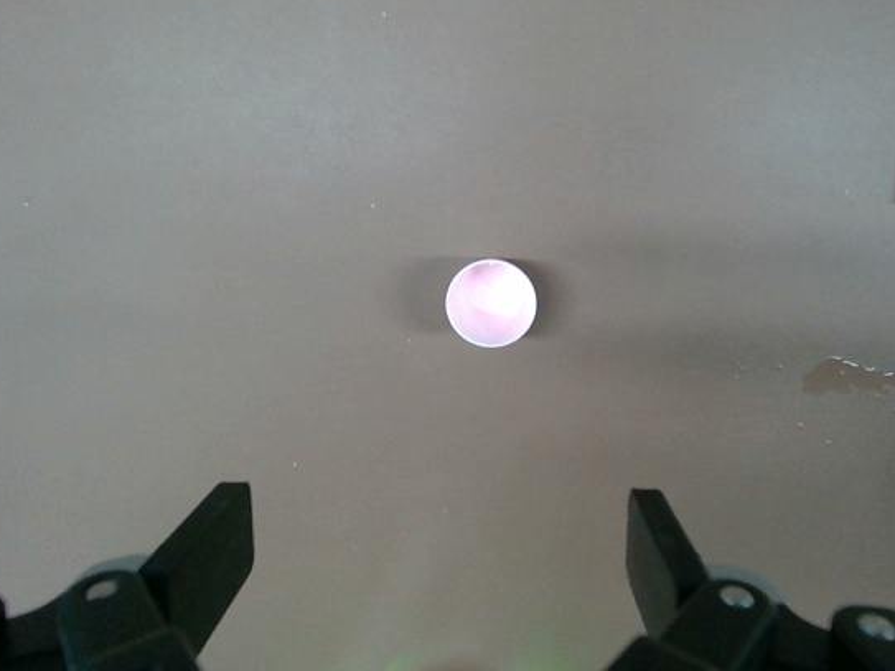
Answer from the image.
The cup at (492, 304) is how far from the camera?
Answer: 628mm
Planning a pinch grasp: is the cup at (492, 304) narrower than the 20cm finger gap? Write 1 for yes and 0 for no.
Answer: 1
